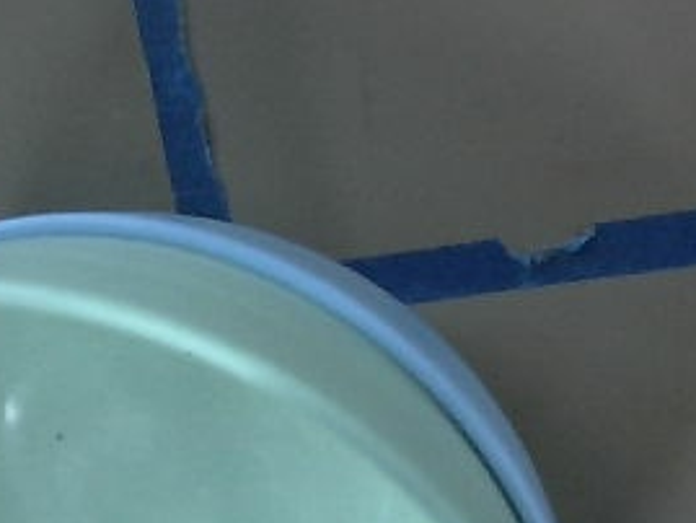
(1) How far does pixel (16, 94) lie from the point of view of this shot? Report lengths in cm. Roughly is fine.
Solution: 23 centimetres
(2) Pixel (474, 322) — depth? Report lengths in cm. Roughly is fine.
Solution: 22 centimetres
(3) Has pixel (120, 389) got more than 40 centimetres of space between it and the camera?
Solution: No
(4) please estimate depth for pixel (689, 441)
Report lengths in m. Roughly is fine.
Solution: 0.21 metres
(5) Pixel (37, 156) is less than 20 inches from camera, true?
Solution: Yes
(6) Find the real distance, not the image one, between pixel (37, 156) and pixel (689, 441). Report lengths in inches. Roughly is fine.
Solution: 5 inches
